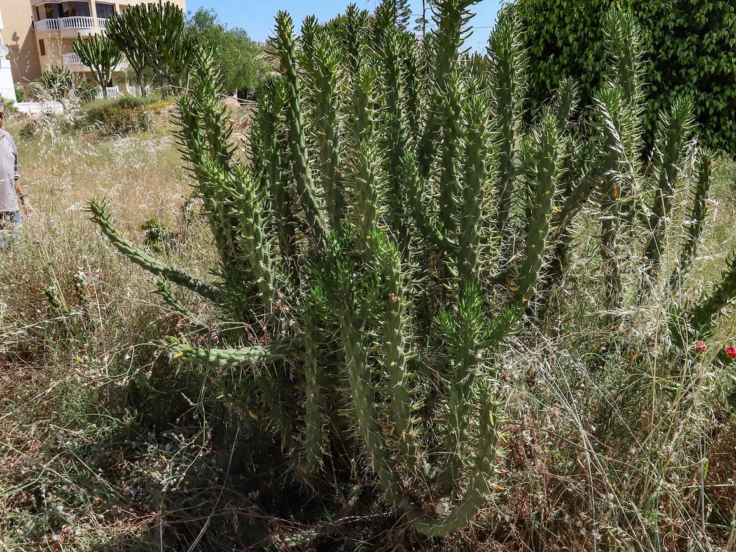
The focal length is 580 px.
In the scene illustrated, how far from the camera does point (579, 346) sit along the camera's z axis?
1871 millimetres

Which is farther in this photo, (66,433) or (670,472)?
(66,433)

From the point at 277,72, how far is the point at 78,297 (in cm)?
161

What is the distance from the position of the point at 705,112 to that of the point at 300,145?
5.25 meters

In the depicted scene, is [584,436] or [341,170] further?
[341,170]

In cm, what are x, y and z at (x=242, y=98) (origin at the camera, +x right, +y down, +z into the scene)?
(-72, -103, 331)

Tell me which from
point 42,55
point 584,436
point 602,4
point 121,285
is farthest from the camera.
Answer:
point 42,55

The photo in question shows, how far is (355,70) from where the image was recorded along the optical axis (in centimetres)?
199

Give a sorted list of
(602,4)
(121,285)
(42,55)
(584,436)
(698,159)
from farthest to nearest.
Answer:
(42,55)
(602,4)
(121,285)
(698,159)
(584,436)

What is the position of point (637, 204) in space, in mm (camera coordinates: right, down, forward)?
(935, -251, 1982)

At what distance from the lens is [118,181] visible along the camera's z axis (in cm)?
540

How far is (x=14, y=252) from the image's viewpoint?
3033mm

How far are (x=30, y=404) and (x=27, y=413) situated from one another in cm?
5

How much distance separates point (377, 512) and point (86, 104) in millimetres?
10506

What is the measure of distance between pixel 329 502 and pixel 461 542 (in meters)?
0.52

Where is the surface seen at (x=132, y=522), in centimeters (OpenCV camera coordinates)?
(-76, 79, 191)

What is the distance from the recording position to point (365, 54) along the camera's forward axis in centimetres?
212

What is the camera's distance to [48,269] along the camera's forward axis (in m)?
2.91

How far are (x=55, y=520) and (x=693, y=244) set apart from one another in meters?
2.38

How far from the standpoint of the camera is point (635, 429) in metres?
1.59

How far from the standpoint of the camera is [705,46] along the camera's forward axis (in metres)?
5.20

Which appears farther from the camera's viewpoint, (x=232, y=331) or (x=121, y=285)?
(x=121, y=285)

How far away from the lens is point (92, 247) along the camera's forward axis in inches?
122
